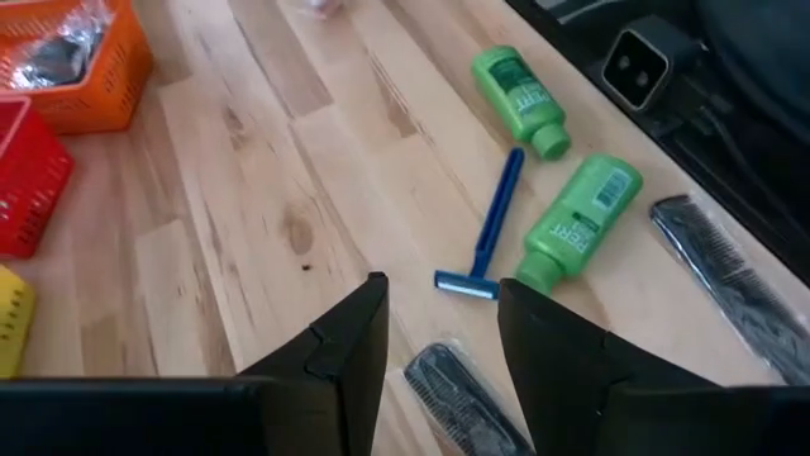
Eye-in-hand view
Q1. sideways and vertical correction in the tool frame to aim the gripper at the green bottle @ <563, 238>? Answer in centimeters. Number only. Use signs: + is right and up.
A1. [8.2, -3.1]

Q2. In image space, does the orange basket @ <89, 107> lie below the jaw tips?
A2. no

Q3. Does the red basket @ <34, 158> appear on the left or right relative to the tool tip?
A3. left

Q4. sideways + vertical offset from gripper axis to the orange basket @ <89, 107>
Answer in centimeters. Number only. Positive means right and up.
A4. [-26.4, 3.9]

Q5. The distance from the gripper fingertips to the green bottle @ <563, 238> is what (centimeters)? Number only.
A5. 15.7

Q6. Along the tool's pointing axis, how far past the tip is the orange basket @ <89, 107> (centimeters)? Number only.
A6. 24.0

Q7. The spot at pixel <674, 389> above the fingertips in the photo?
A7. no

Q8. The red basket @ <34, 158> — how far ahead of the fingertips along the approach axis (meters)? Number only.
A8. 0.204

